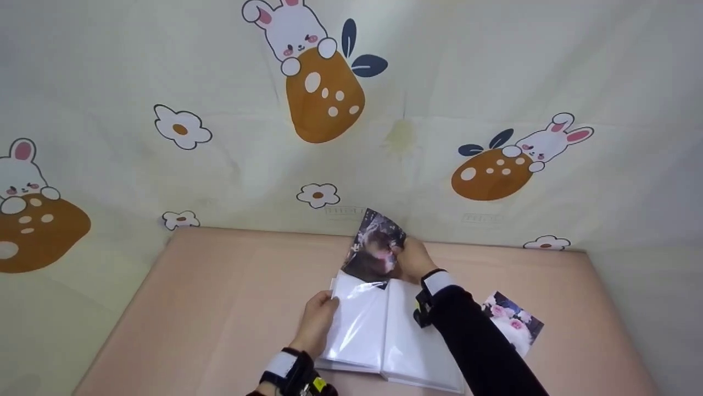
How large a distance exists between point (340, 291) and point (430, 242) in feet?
0.800

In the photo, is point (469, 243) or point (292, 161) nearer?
point (292, 161)

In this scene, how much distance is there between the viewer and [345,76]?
35.0cm

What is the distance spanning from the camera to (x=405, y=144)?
1.536 ft

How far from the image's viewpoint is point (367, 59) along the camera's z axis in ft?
1.054

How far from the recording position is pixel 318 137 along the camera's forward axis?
0.418 metres

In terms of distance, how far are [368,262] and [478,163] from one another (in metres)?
0.288

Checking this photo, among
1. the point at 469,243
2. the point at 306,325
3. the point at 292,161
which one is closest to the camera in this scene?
the point at 306,325

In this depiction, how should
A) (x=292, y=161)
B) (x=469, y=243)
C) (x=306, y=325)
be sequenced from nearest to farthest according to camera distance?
(x=306, y=325) → (x=292, y=161) → (x=469, y=243)

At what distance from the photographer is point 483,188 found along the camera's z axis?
1.729 feet

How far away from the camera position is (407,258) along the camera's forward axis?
53.4 centimetres

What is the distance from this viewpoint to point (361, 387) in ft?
1.624

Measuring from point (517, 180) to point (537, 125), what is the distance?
0.121 m

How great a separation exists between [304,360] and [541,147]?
1.578ft

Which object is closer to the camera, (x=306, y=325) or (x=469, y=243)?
(x=306, y=325)

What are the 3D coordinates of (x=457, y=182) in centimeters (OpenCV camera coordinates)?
(18.3, -2.4, 52.0)

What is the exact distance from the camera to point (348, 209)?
2.055ft

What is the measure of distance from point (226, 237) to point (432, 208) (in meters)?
0.496

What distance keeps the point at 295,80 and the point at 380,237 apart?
355 mm

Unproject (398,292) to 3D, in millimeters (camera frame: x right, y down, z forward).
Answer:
(82, 189, 561)

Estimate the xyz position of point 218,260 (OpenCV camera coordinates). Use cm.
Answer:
(-31.7, 14.7, 66.0)

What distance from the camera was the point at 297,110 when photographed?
0.417 metres
